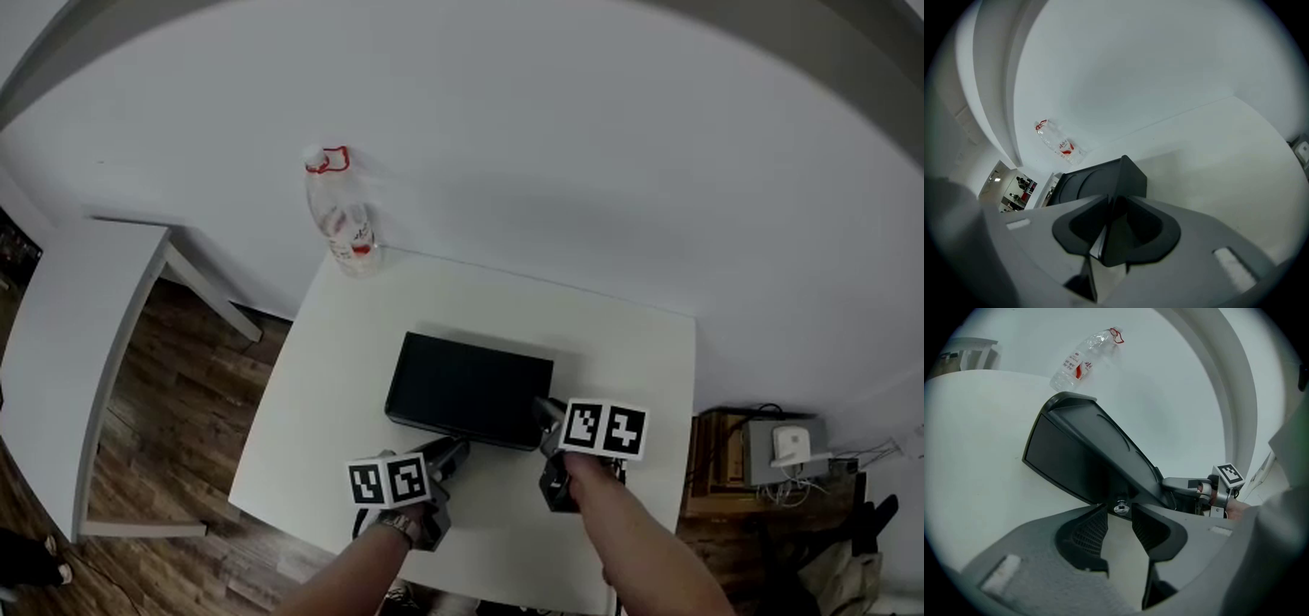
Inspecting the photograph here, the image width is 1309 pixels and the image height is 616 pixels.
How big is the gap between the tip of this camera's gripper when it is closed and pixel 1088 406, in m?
0.145

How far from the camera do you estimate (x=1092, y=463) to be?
78 mm

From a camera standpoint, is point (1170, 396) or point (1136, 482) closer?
point (1136, 482)

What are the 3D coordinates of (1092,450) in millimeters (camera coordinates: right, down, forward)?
(-19, -9, 70)

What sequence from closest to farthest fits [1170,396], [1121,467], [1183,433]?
[1121,467], [1170,396], [1183,433]

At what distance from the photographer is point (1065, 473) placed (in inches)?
3.23

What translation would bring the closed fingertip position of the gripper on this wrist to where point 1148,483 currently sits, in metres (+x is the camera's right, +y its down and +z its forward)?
(0.038, -0.021, 0.016)

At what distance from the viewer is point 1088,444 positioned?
2.66 inches

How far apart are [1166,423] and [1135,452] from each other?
0.318 m

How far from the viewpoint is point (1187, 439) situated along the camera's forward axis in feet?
1.284

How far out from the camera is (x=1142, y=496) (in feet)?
0.371

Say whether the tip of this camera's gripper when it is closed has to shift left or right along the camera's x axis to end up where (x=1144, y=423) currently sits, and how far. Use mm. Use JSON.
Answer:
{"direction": "right", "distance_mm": 111}

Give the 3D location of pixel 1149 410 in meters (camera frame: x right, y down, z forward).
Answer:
(0.137, -0.212, 0.339)

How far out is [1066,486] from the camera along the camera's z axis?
0.093m

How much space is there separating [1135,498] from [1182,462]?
50.5 centimetres

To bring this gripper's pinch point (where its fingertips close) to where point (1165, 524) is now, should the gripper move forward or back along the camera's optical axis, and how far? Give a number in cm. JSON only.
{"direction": "back", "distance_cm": 6.2}

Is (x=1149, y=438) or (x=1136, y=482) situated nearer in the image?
(x=1136, y=482)

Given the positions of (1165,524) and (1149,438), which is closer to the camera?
(1165,524)

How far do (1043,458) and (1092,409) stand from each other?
95 millimetres

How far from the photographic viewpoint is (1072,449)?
0.067 metres

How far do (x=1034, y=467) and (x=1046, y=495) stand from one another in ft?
0.110

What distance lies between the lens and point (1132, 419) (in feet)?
1.187

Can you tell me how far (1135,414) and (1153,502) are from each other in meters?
0.345

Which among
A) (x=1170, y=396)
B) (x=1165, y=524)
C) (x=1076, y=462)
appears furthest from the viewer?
(x=1170, y=396)

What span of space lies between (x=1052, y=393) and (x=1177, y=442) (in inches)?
21.80

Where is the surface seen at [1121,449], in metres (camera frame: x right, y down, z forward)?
(0.006, -0.016, 0.120)

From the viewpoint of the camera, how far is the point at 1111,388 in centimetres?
29.2
